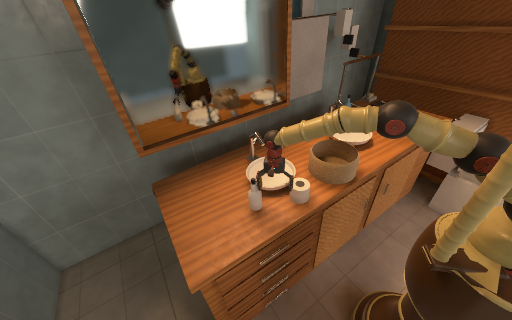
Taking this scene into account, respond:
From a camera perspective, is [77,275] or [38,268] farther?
[77,275]

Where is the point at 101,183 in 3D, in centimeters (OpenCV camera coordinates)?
(-123.8, 18.8, 166.9)

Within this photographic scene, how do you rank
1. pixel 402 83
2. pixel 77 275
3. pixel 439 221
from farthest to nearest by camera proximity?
pixel 402 83 → pixel 77 275 → pixel 439 221

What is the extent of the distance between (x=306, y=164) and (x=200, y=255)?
826 millimetres

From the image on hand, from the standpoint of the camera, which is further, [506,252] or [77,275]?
[77,275]

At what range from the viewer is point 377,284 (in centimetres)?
155.5

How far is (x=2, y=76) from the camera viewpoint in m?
1.133

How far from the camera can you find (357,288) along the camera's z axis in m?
1.543

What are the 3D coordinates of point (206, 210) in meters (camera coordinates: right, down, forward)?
(-0.263, 0.268, 1.108)

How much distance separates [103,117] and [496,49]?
2.992 meters

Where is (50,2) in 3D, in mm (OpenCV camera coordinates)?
(-1090, -836, 1105)

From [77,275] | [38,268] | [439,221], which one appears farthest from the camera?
[77,275]

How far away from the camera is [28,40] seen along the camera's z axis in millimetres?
1124

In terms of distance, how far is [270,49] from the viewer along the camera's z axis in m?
1.489

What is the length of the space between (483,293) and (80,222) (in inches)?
93.61

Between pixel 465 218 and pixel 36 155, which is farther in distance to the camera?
pixel 36 155

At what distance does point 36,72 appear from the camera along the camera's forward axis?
119.5cm

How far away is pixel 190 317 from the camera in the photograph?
4.831ft

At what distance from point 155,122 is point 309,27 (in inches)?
60.12

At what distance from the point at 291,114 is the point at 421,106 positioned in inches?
52.65

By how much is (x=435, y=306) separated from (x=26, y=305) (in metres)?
2.238

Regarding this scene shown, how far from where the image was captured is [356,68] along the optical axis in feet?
9.018

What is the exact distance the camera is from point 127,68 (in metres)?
1.089
